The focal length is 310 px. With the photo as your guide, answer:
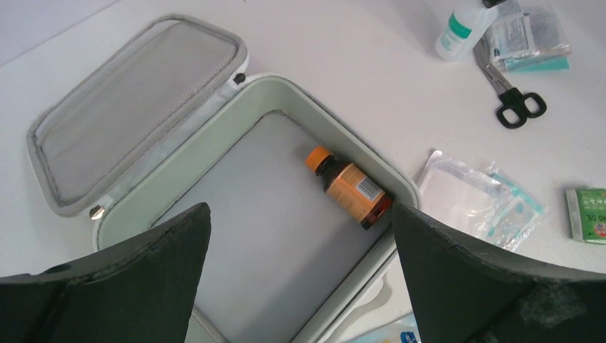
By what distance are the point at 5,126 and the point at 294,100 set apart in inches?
15.59

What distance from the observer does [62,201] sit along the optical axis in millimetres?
289

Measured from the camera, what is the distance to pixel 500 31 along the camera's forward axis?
397 mm

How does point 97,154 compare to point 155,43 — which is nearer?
point 97,154

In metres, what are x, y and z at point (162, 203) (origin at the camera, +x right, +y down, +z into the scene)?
(-0.161, 0.033, 0.346)

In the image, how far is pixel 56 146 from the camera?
34.5 cm

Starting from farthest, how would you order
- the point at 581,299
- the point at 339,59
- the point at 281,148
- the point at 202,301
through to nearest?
the point at 339,59
the point at 281,148
the point at 202,301
the point at 581,299

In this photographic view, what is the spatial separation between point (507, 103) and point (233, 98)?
337 mm

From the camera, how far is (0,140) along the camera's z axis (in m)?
0.40

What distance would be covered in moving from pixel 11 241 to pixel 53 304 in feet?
1.45

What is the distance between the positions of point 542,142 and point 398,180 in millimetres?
225

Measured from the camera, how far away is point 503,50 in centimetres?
39.7

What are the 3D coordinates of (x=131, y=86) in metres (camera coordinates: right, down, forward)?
(-0.199, -0.100, 0.351)

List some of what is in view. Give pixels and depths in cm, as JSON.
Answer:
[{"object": "amber bottle", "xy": [350, 187], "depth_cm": 31.6}]

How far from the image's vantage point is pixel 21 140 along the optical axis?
1.319 feet

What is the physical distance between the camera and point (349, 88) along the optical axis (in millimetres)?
404

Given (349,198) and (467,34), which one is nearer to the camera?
(349,198)

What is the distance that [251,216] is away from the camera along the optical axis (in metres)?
0.36
